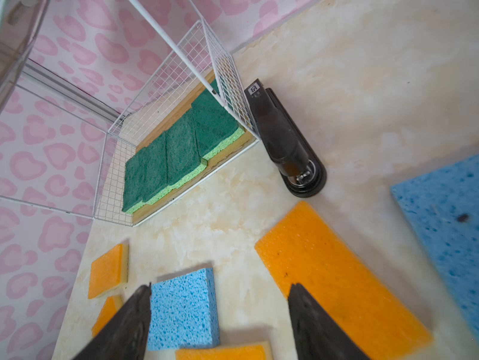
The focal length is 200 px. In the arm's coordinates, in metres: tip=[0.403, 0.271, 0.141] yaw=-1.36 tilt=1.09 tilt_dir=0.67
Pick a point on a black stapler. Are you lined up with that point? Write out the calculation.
Black stapler: at (283, 140)
Where the gripper would land, going straight down: (309, 290)
Error right in the picture ~ 0.021 m (as if seen from straight overhead; perspective puts the point's pixel left of the landing spot)
Error up in the picture ~ 0.111 m
Picture right, in the arm's axes = (cos(yaw), sin(yaw)) = (cos(-1.36), sin(-1.36)) = (0.209, -0.978)
Picture up, in the arm's axes = (-sin(yaw), cos(yaw)) = (0.978, 0.209)
Move = error right * picture right + error up * picture up = 0.021 * (0.209, -0.978) + 0.111 * (0.978, 0.209) = (0.113, 0.003) m
Goal = tip + move = (0.403, 0.271) + (0.113, 0.003) = (0.516, 0.274) m
Distance to move = sqrt(0.113**2 + 0.003**2) = 0.113 m
Lined up (within 0.02 m)? 0.113 >= 0.02, so no
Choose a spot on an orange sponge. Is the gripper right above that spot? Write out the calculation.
Orange sponge: at (337, 280)
Where the gripper would land, going straight down: (309, 290)
Error right in the picture ~ 0.029 m
Error up in the picture ~ 0.006 m
Picture right, in the arm's axes = (cos(yaw), sin(yaw)) = (cos(-1.36), sin(-1.36)) = (0.209, -0.978)
Picture up, in the arm's axes = (-sin(yaw), cos(yaw)) = (0.978, 0.209)
Move = error right * picture right + error up * picture up = 0.029 * (0.209, -0.978) + 0.006 * (0.978, 0.209) = (0.012, -0.027) m
Goal = tip + move = (0.403, 0.271) + (0.012, -0.027) = (0.415, 0.244) m
Distance to move = sqrt(0.012**2 + (-0.027)**2) = 0.030 m
Lined up (within 0.02 m)? 0.030 >= 0.02, so no
